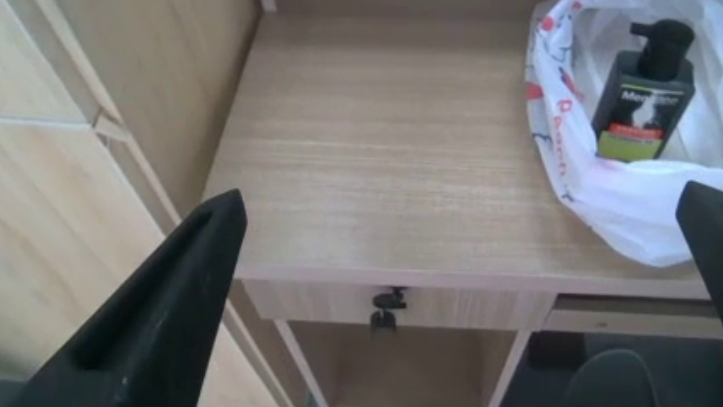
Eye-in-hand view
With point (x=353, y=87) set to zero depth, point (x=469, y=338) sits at 445 mm.
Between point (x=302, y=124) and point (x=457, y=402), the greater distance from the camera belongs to point (x=457, y=402).
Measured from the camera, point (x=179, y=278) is 100 mm away.
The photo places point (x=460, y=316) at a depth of 540 mm.
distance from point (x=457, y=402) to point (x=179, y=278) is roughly 940 mm
